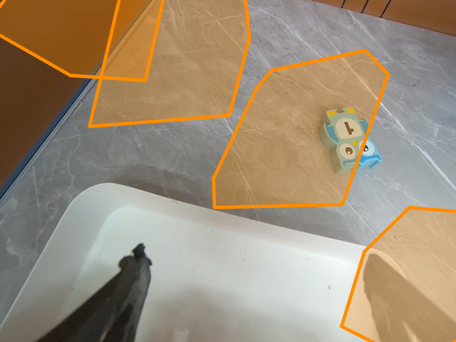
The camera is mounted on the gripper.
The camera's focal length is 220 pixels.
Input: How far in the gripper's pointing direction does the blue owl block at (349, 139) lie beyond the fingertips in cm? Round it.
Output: ~16 cm
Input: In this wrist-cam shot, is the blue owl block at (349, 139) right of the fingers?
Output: Yes
